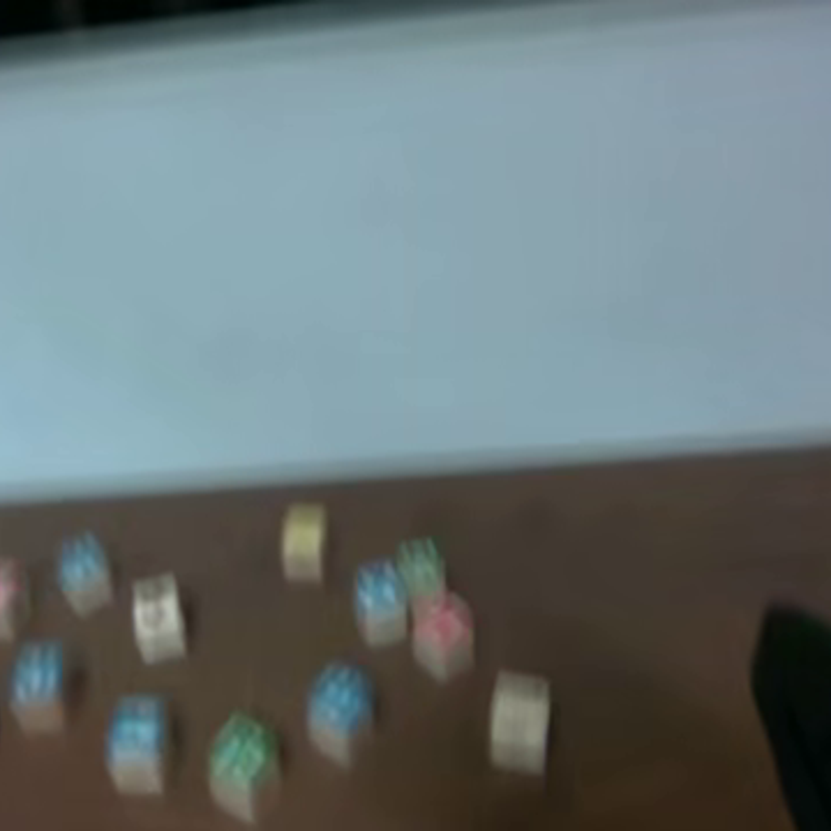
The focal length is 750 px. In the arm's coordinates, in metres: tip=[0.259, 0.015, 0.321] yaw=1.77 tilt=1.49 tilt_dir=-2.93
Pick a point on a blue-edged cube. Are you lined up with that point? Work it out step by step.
Blue-edged cube: pixel (340, 707)
Spot straight below the gripper: below the image
Gap right in the image ≈ -0.036 m
Gap up in the image ≈ 0.237 m
Image right, in the arm's axes = (cos(yaw), sin(yaw)) = (cos(1.77), sin(1.77)) = (-0.198, 0.980)
Image up, in the arm's axes = (-sin(yaw), cos(yaw)) = (-0.980, -0.198)
Move = gap right · image right + gap up · image up = -0.036 · (-0.198, 0.980) + 0.237 · (-0.980, -0.198) = (-0.225, -0.082) m
Target = tip + move = (0.259, 0.015) + (-0.225, -0.082) = (0.034, -0.067) m
Distance to move = √((-0.225)² + (-0.082)²) = 0.239 m
Lined up (within 0.02 m)? 0.239 ≥ 0.02, so no
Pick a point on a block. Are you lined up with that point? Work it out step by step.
Block: pixel (243, 758)
Spot straight below the gripper: below the image
Gap right in the image ≈ -0.091 m
Gap up in the image ≈ 0.207 m
Image right, in the arm's axes = (cos(yaw), sin(yaw)) = (cos(1.77), sin(1.77)) = (-0.198, 0.980)
Image up, in the arm's axes = (-sin(yaw), cos(yaw)) = (-0.980, -0.198)
Move = gap right · image right + gap up · image up = -0.091 · (-0.198, 0.980) + 0.207 · (-0.980, -0.198) = (-0.185, -0.130) m
Target = tip + move = (0.259, 0.015) + (-0.185, -0.130) = (0.074, -0.115) m
Distance to move = √((-0.185)² + (-0.130)²) = 0.226 m
Lined up (within 0.02 m)? 0.226 ≥ 0.02, so no
